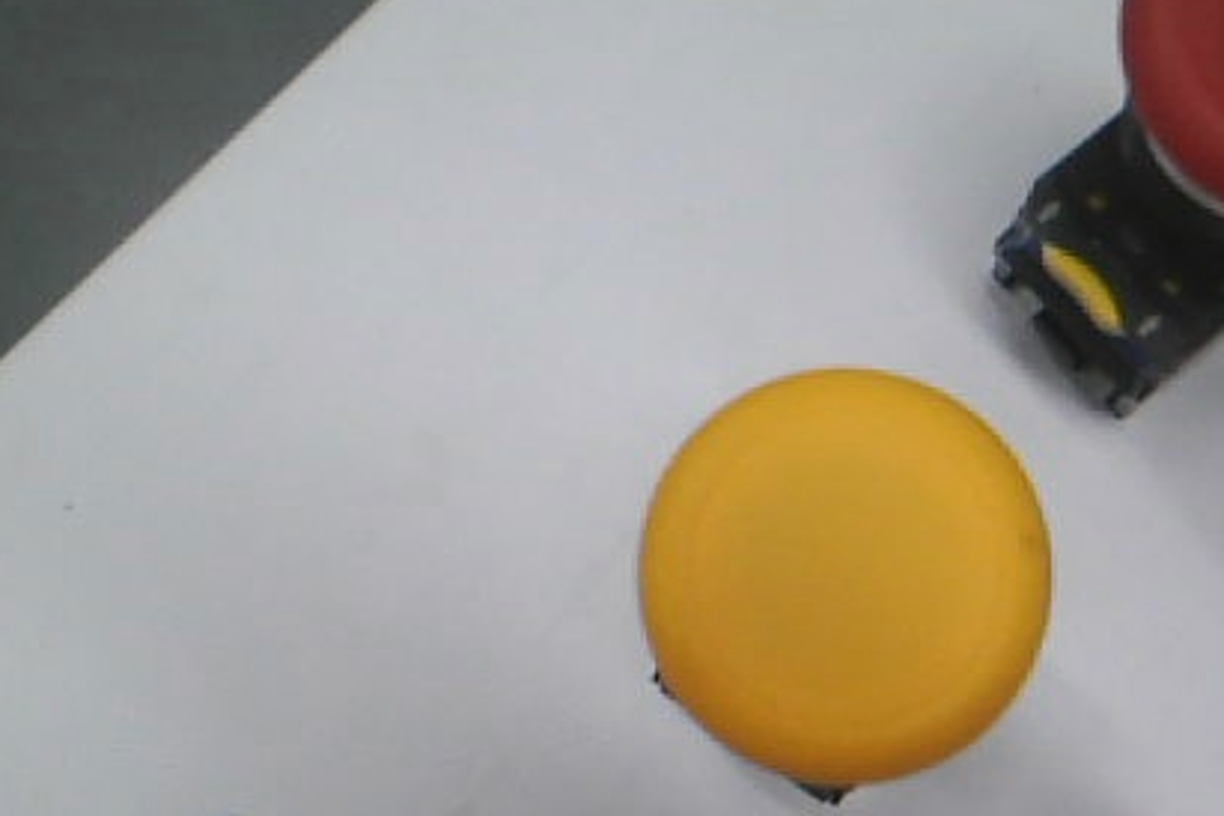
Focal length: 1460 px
Does the width of the yellow button exceed 2 centimetres? Write 1 for yes and 0 for no.
1
